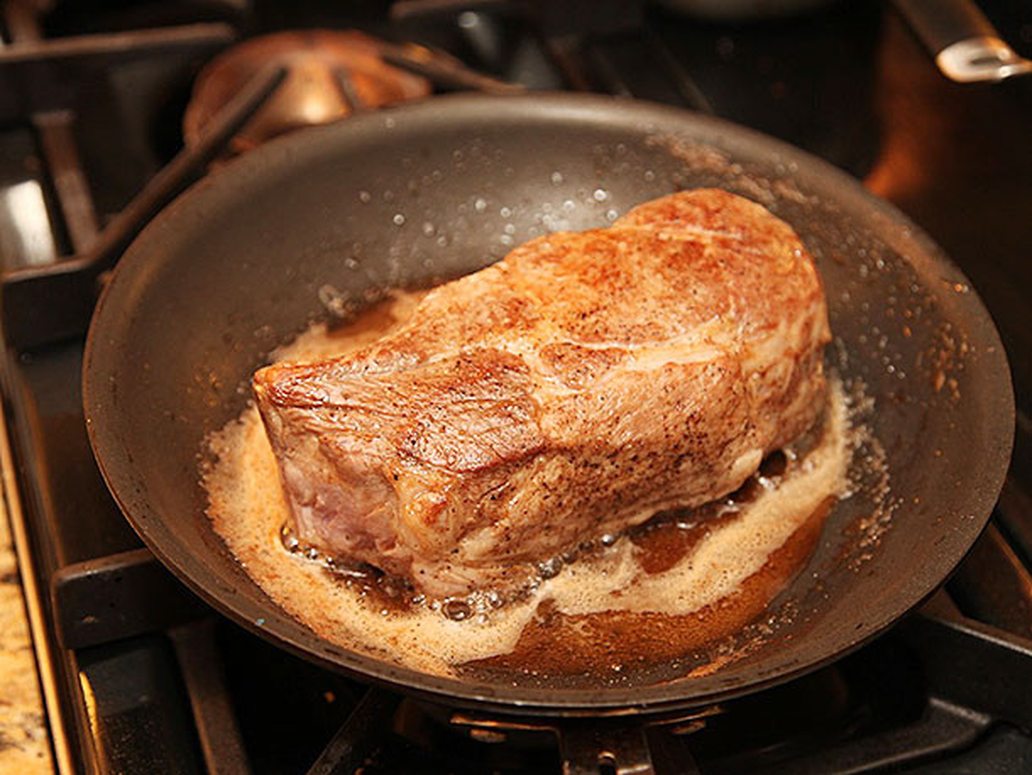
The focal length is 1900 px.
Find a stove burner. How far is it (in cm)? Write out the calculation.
Position in the image: (307, 85)
Edges: (190, 100), (428, 82)
Span in pixels = √((428 - 190)² + (100 - 82)²) = 239 px
Physical span ≈ 9.0 cm
Distance from the camera = focal length · physical span / span in pixels = 1900 · 9.0 / 239 = 71.5 cm
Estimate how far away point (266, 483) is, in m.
0.552
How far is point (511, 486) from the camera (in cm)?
51.8
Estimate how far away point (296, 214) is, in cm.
61.5
